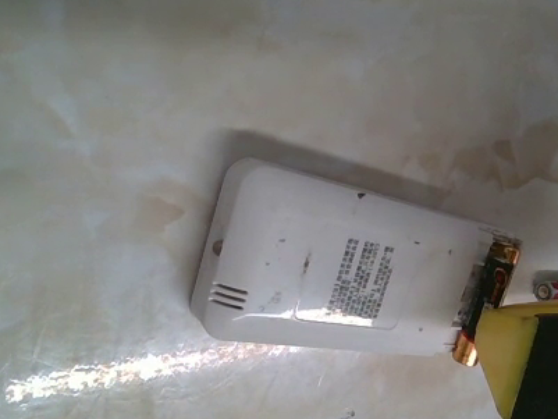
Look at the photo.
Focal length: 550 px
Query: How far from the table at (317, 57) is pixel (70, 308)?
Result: 10.2 centimetres
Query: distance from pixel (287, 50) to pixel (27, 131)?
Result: 7.3 centimetres
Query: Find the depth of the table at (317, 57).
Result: 17.0 centimetres
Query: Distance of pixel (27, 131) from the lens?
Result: 14.3 centimetres
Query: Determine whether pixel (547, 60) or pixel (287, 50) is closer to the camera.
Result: pixel (287, 50)
